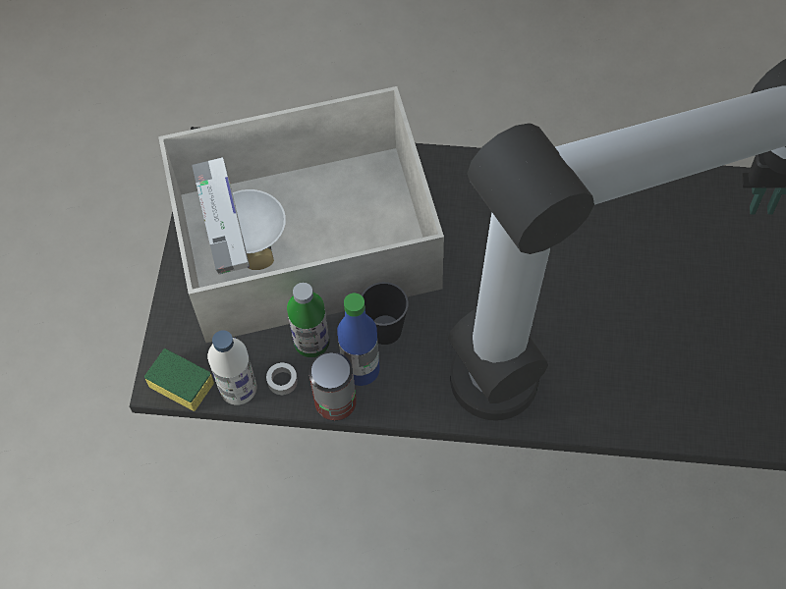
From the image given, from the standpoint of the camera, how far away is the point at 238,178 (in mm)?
2134

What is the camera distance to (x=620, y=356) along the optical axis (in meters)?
1.975

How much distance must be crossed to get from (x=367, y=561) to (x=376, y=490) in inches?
6.02

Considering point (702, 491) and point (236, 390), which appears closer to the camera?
point (236, 390)

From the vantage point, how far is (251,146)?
2064mm

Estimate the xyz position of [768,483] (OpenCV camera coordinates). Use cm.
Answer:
(79.2, 39.9, 257.9)

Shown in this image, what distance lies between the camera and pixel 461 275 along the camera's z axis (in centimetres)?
205.2

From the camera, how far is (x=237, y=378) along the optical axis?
1.865 metres

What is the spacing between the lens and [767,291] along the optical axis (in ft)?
6.644

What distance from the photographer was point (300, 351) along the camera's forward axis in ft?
6.499

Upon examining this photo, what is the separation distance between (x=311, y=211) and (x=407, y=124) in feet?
0.800

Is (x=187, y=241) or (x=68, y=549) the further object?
(x=68, y=549)

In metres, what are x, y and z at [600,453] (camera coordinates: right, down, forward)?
(0.326, 0.249, 1.921)

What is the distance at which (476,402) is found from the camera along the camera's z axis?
6.248ft

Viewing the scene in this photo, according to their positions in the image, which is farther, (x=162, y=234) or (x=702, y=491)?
(x=162, y=234)

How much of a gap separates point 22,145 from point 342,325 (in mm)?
1524

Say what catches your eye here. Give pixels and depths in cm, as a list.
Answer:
- sponge (179, 379): 192.8 cm
- box (220, 216): 195.9 cm

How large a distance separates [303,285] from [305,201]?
0.310 meters
